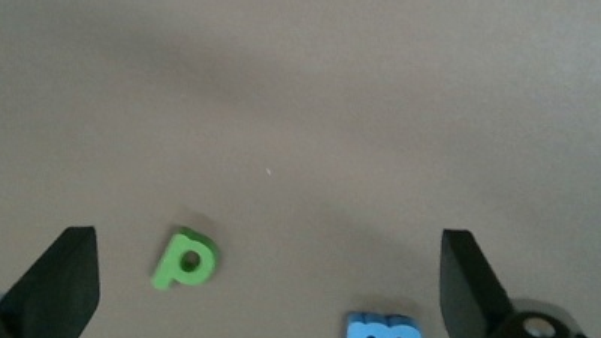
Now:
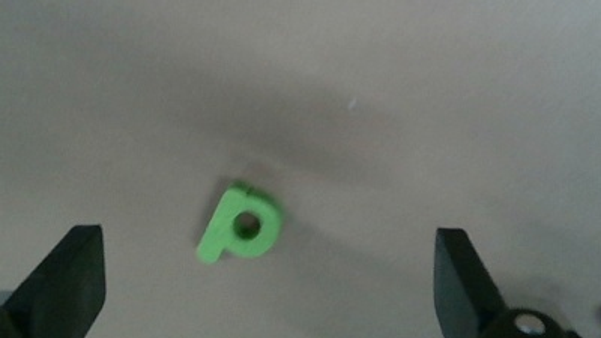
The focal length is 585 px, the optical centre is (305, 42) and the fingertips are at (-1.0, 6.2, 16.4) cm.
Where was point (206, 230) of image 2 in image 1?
[159, 263]
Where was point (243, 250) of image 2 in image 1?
[186, 279]
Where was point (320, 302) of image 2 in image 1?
[244, 320]
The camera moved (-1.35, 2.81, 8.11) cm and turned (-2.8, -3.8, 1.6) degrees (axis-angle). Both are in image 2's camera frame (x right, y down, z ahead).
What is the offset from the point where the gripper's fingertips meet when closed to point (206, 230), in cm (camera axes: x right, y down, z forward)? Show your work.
Match in image 1: (159, 263)
Lens distortion: small
Without the rotation = (159, 263) rotated by (2.8, 3.8, -1.6) degrees = (207, 231)
Shift in x = 207 − 206 = 1 px, too small to triangulate
Estimated depth ≈ 21.1 cm
Right of the camera = (x − centre x) × depth / focal length = (206 − 305) × 21.1 / 585 = -3.6 cm
Down from the camera = (y − centre y) × depth / focal length = (230 − 42) × 21.1 / 585 = 6.8 cm
Offset = (right, down, depth) − fingertips = (-3.6, 6.8, 21.1) − (-1.0, 6.2, 16.4) = (-2.6, 0.6, 4.7) cm
Between the fingers? no
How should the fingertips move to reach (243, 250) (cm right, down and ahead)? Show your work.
Match in image 1: (186, 279)
Lens distortion: small
Without the rotation = (186, 279) rotated by (2.8, 3.8, -1.6) degrees = (234, 247)
Shift in x = 234 − 243 = -9 px, too small to triangulate
Estimated depth ≈ 21.2 cm
Right of the camera = (x − centre x) × depth / focal length = (243 − 305) × 21.2 / 585 = -2.2 cm
Down from the camera = (y − centre y) × depth / focal length = (250 − 42) × 21.2 / 585 = 7.5 cm
Offset = (right, down, depth) − fingertips = (-2.2, 7.5, 21.2) − (-1.0, 6.2, 16.4) = (-1.2, 1.3, 4.8) cm
Between the fingers? no
